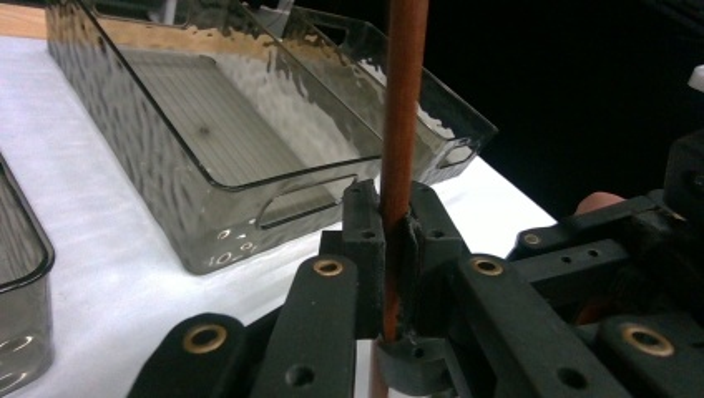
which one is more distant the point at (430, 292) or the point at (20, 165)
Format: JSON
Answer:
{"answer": "point at (20, 165)"}
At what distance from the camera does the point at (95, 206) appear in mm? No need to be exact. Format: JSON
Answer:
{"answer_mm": 220}
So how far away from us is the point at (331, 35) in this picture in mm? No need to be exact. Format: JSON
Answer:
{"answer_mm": 526}
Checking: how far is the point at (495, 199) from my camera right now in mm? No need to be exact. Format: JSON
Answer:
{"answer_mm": 483}
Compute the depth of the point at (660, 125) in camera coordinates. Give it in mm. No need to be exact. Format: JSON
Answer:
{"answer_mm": 818}
